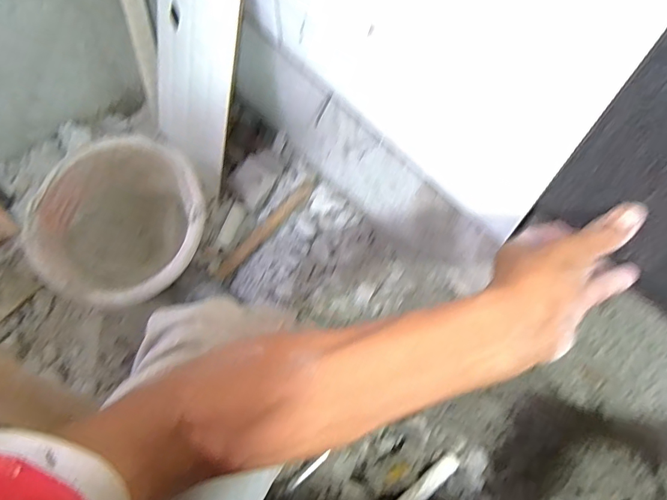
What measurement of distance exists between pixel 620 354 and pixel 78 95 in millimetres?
1052

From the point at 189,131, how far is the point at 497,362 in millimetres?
718

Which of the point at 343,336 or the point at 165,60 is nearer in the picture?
the point at 343,336

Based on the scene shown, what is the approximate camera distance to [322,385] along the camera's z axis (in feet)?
0.899

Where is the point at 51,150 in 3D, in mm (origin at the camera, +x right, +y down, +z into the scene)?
(-608, -215, 927)

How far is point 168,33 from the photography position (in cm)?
77.6

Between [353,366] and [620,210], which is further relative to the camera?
[620,210]

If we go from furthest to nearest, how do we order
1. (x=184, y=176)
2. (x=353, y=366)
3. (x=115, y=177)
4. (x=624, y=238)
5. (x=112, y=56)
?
(x=112, y=56) > (x=115, y=177) > (x=184, y=176) > (x=624, y=238) > (x=353, y=366)

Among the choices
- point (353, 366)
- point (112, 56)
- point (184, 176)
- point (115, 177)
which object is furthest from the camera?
point (112, 56)

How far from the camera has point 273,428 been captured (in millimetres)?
272

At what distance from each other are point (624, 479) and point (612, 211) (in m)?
0.532

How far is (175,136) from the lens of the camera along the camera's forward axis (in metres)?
0.887

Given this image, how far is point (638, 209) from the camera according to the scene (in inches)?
12.88

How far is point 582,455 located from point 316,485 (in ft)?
1.302

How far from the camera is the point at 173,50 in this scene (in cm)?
77.7

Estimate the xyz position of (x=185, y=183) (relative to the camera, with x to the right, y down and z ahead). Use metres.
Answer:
(-0.218, -0.099, 0.644)

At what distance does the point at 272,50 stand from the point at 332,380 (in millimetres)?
579

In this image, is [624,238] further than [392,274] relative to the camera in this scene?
No

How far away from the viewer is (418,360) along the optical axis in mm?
284

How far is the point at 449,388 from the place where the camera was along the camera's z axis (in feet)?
0.944

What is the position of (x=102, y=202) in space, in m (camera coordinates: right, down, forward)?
(-0.385, -0.079, 0.722)

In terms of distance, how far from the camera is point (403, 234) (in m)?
0.712

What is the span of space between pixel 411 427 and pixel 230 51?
0.598 m
